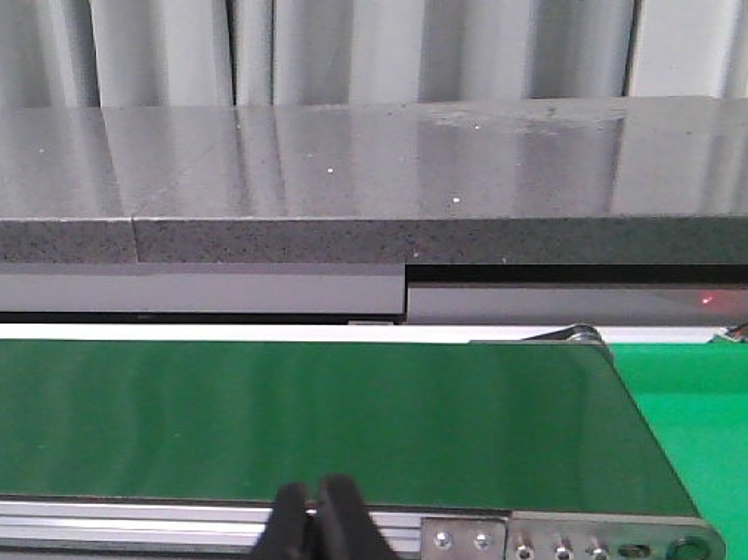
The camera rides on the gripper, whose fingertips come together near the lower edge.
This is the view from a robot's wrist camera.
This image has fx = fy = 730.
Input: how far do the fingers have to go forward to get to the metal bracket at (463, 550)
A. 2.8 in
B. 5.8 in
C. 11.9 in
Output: B.
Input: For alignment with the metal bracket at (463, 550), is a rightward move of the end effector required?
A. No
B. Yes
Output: B.
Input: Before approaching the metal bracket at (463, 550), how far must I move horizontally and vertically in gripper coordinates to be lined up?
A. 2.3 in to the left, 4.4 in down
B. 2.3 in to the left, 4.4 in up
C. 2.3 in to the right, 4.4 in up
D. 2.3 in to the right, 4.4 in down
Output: D.
